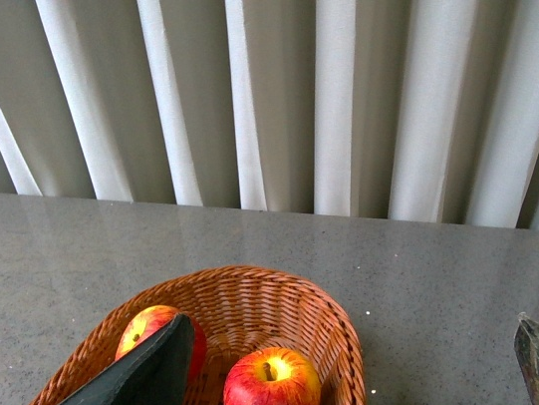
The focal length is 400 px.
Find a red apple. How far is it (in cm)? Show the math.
Location: (271, 386)
Opposite edges: (223, 398), (320, 398)
Apparent size = 320 − 223 = 97 px
True size ≈ 7.1 cm
Depth = focal length × true size ÷ apparent size = 400 × 7.1 ÷ 97 = 29.3 cm
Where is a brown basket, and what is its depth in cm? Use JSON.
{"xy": [249, 308], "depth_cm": 43.2}
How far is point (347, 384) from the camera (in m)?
0.30
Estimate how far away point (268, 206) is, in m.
0.70
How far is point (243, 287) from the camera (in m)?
0.43
